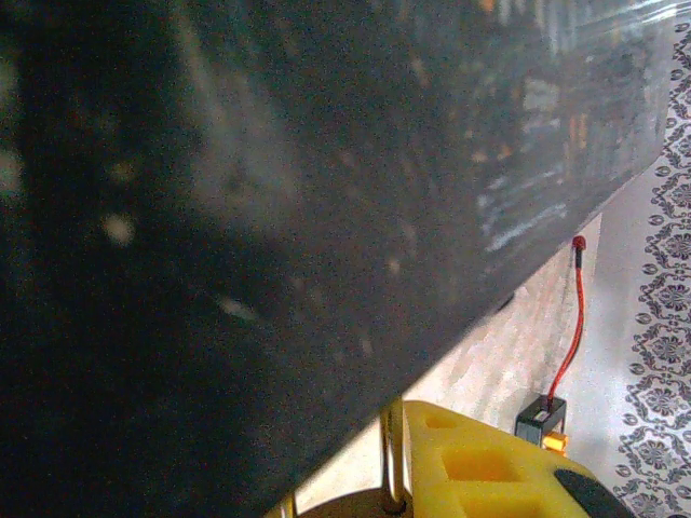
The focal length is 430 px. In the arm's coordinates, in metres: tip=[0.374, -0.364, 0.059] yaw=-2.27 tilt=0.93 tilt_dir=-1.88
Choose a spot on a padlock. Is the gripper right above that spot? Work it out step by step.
Padlock: pixel (391, 475)
Where the gripper would land: (225, 368)
Gap right in the image ~ -0.009 m, ignoring height (the point only appears right of the landing spot because of the viewpoint)
Gap up in the image ~ -0.001 m
Image right, in the arm's axes = (cos(yaw), sin(yaw)) = (cos(-2.27), sin(-2.27)) = (-0.644, -0.765)
Image up, in the arm's axes = (-sin(yaw), cos(yaw)) = (0.765, -0.644)
Move = gap right * image right + gap up * image up = -0.009 * (-0.644, -0.765) + (-0.001) * (0.765, -0.644) = (0.005, 0.008) m
New position = tip + move = (0.374, -0.364) + (0.005, 0.008) = (0.379, -0.356) m
Length of the move = sqrt(0.005**2 + 0.008**2) = 0.009 m
Lined up (within 0.02 m)? 0.009 < 0.02, so yes
